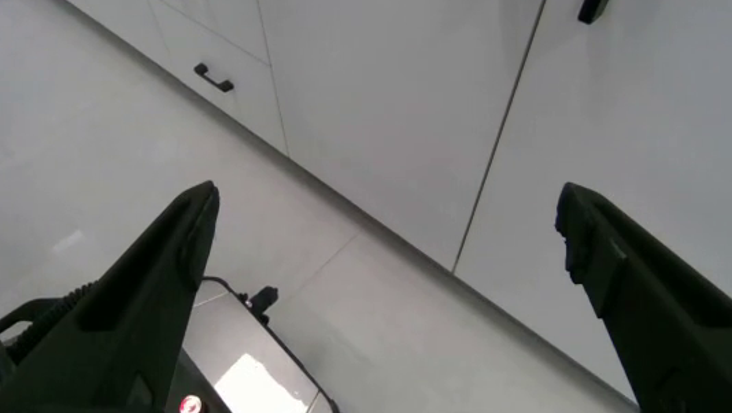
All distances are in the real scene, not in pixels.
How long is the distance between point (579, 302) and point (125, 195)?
89.0 cm

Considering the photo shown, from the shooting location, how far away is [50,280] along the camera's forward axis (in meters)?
0.847

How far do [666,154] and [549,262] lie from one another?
0.213 m

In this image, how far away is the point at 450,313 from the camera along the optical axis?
789mm

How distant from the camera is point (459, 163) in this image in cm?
54.4

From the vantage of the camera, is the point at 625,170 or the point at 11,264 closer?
the point at 625,170

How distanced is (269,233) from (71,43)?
891 millimetres

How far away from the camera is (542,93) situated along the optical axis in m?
0.405

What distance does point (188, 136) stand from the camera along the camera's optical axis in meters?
1.043

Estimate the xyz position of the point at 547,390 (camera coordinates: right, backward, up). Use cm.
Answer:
(28.7, -71.2, -29.2)

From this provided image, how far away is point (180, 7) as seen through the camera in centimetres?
79.6

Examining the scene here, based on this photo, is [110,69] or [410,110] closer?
[410,110]

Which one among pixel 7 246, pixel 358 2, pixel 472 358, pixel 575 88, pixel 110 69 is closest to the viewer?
pixel 575 88

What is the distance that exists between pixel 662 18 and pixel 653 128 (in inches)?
3.40

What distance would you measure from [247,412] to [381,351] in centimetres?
30.5

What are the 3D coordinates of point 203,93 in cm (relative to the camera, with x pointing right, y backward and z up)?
(-35.8, -97.4, 24.6)

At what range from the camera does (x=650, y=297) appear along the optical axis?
84 millimetres

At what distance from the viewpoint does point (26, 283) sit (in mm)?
843

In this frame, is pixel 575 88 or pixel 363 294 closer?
pixel 575 88

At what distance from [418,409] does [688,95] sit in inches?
22.52

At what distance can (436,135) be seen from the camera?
0.538 meters

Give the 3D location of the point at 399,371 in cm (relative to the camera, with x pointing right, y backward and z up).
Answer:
(5.4, -73.8, -27.2)

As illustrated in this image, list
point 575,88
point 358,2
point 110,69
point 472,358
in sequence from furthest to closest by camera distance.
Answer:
point 110,69
point 472,358
point 358,2
point 575,88
